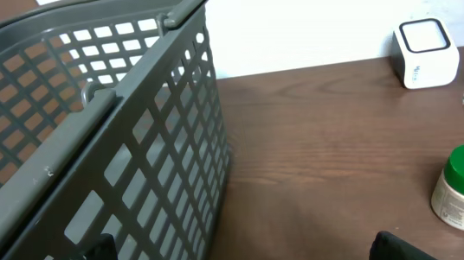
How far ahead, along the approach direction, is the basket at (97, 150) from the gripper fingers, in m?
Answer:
Approximately 0.043 m.
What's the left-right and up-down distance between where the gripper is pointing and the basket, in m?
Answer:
Just 0.065 m left and 0.015 m up.
